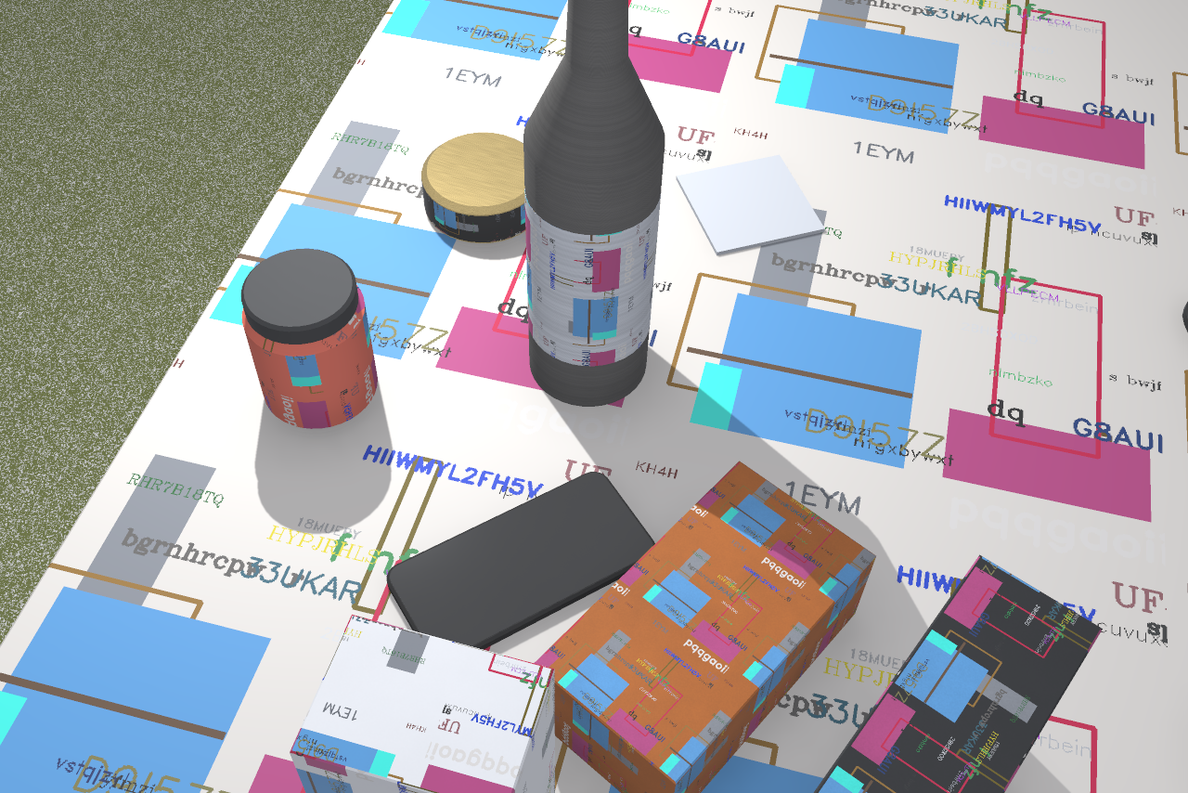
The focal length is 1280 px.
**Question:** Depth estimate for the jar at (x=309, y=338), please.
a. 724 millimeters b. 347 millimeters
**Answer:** a

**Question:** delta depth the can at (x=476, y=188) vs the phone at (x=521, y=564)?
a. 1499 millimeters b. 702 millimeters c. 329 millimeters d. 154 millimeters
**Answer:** d

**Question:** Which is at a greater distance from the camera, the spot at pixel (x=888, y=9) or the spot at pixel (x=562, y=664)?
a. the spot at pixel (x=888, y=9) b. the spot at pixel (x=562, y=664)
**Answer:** a

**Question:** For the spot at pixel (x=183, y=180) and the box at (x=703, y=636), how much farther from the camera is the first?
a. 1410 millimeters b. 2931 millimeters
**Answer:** a

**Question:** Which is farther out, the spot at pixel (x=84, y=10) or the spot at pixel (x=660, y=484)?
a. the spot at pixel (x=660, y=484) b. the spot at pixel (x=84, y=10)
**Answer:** b

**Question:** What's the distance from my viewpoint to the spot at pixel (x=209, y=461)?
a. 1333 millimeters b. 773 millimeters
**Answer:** b

